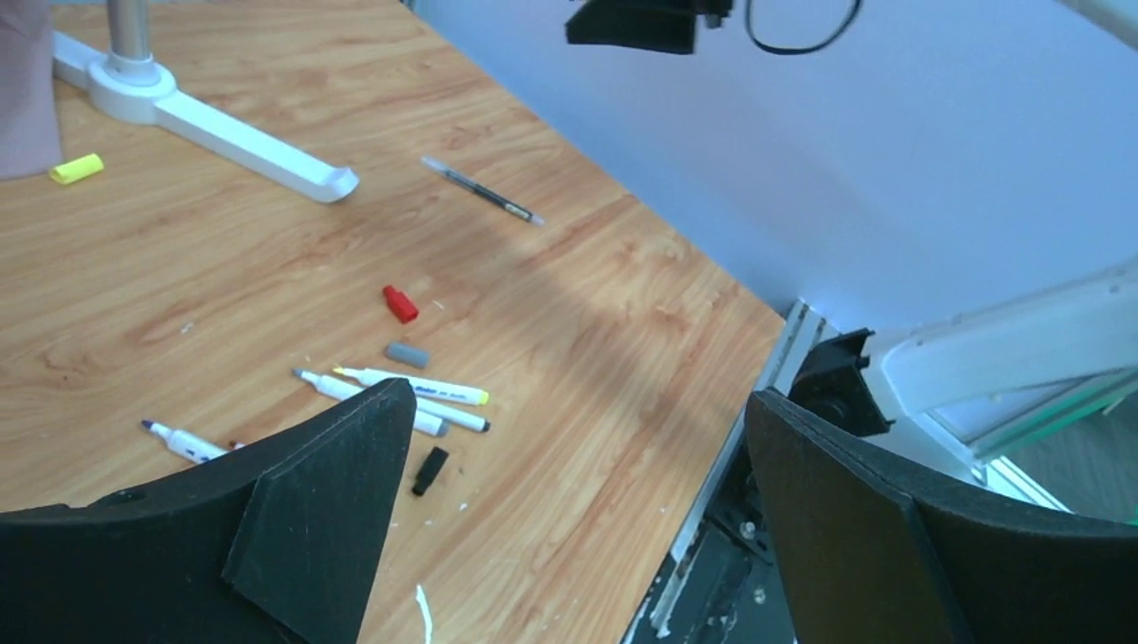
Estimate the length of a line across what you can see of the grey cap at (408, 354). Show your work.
Actual span: about 3.2 cm
Endpoints: (387, 348), (428, 361)
Span in the image = sqrt((428 - 387)^2 + (361 - 348)^2) = 43 px
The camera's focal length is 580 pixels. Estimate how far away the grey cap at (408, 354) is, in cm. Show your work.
Distance from the camera = focal length * actual span / span in the image = 580 * 3.2 / 43 = 43.2 cm
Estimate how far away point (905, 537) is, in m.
0.07
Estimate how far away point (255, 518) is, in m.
0.08
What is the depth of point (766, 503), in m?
0.13
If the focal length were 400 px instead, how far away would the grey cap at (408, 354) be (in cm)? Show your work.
Distance from the camera = focal length * actual span / span in the image = 400 * 3.2 / 43 = 29.8 cm
